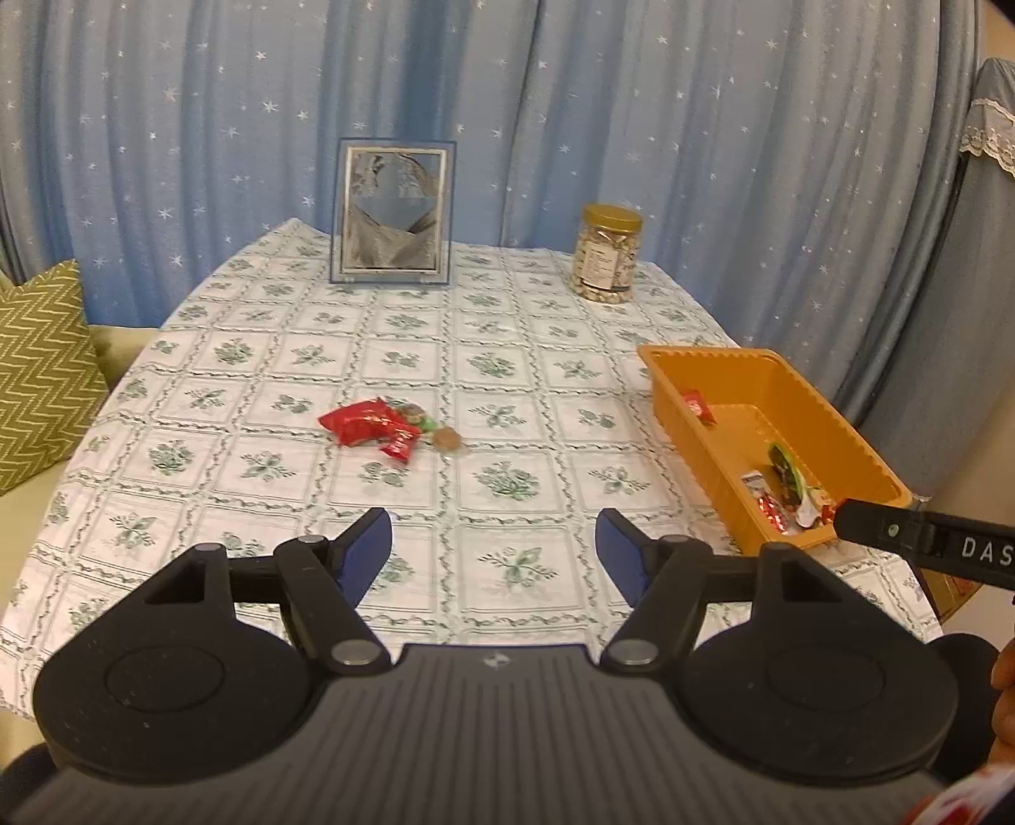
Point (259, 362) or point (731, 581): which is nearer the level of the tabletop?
Point (259, 362).
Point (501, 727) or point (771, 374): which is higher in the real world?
Point (501, 727).
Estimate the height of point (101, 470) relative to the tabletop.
Approximately 0.0 inches.
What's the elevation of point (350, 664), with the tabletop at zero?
Approximately 8.6 inches.
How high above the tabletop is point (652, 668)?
Approximately 8.8 inches.
